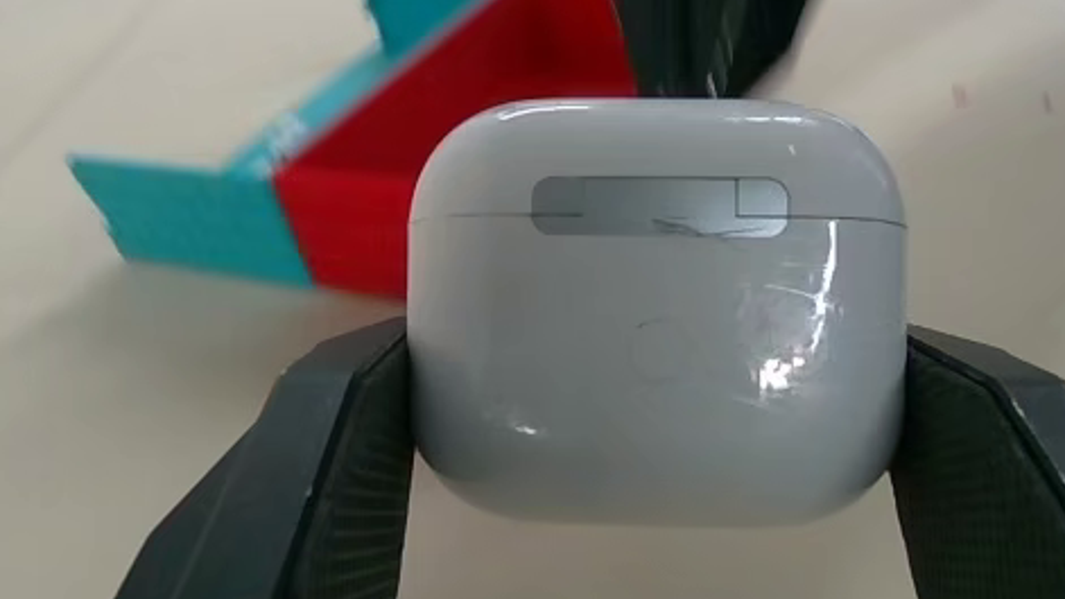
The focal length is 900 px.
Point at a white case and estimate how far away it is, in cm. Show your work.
Location: (656, 313)
Edge pixels: (408, 308), (905, 316)
Span in pixels = sqrt((905 - 408)^2 + (316 - 308)^2) = 497 px
True span: about 5.1 cm
Depth = focal length * true span / span in pixels = 900 * 5.1 / 497 = 9.2 cm
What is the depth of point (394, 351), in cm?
9.3
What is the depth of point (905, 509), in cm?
9.4
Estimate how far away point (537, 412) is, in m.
0.087
